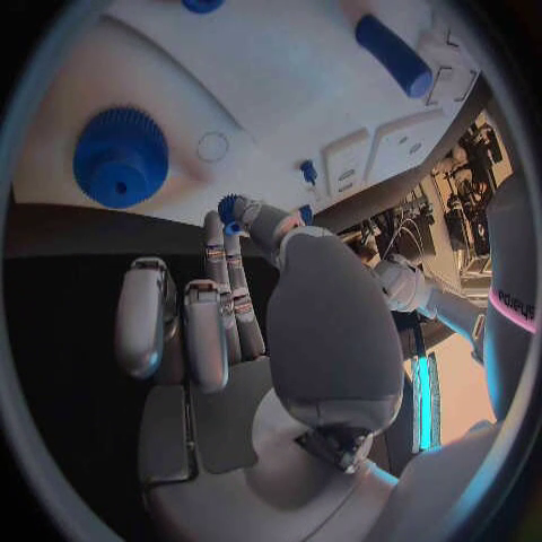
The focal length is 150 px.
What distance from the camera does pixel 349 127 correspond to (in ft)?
0.351

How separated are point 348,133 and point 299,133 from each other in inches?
2.21

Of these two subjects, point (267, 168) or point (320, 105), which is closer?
point (320, 105)

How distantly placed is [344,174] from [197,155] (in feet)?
0.588

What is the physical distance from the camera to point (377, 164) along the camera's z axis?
0.165 m

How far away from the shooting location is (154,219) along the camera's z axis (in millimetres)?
134

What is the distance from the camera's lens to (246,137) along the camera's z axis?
97mm

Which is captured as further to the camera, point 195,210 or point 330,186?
point 330,186

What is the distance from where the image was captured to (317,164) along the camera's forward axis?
0.152 meters

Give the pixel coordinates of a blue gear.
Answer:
(121, 157)

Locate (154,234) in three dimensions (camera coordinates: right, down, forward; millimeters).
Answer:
(-142, -37, 159)

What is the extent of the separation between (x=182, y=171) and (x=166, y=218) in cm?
6.1

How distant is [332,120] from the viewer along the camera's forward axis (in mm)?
98

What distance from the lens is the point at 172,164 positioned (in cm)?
9.0

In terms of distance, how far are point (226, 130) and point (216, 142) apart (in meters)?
0.011

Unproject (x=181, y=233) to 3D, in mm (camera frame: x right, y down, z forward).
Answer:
(-117, -41, 187)

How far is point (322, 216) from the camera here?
0.334m

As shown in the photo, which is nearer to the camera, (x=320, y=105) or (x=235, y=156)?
(x=320, y=105)
